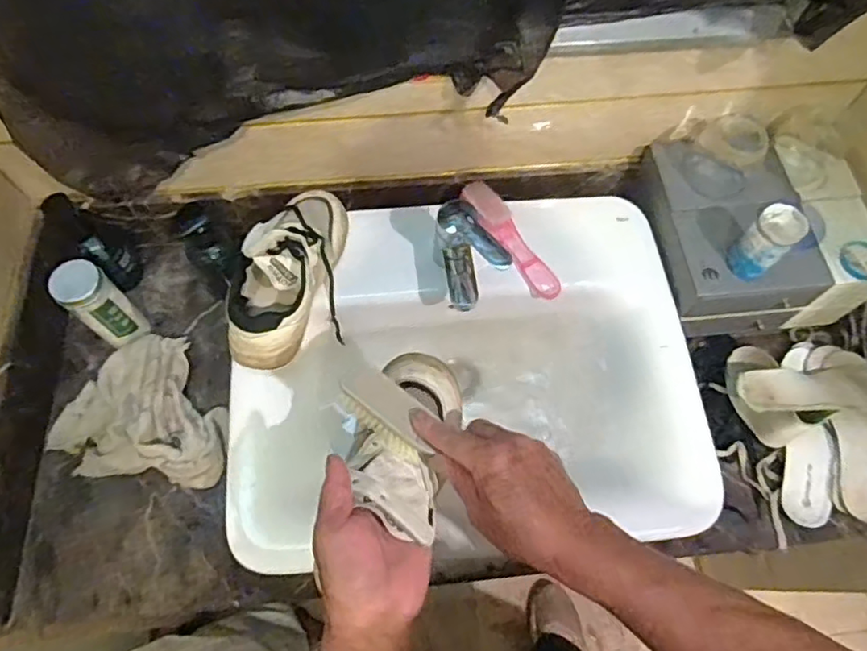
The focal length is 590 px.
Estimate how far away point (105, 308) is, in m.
0.741
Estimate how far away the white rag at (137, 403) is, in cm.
76.6
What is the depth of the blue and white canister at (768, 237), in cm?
70.2
